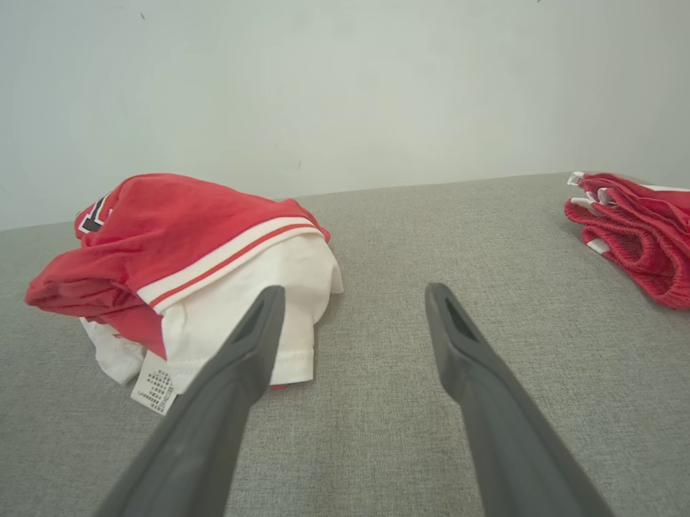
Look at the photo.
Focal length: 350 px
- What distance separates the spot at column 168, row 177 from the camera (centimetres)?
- About 22.1 cm.
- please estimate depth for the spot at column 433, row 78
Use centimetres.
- About 55.9 cm.
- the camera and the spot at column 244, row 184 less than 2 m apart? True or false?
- true
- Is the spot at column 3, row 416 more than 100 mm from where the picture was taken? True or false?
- true
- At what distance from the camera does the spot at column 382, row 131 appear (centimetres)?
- I'd say 60.4 cm.
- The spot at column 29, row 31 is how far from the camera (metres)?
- I'd estimate 0.572 m.
